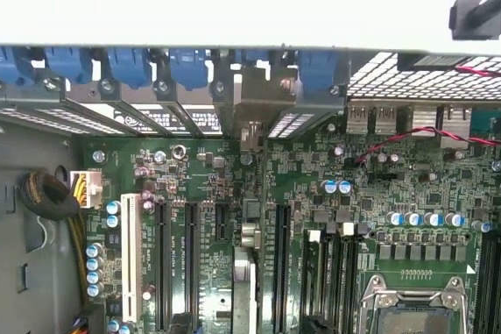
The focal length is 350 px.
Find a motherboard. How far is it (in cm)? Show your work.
Pixel: (320, 258)
Endpoints: (89, 275), (481, 264)
Span in pixels = sqrt((481 - 89)^2 + (275 - 264)^2) = 392 px
True span ≈ 27.2 cm
Distance = focal length * true span / span in pixels = 350 * 27.2 / 392 = 24.3 cm
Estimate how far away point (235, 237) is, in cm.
23.8
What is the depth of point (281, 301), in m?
0.240
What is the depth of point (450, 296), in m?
0.239
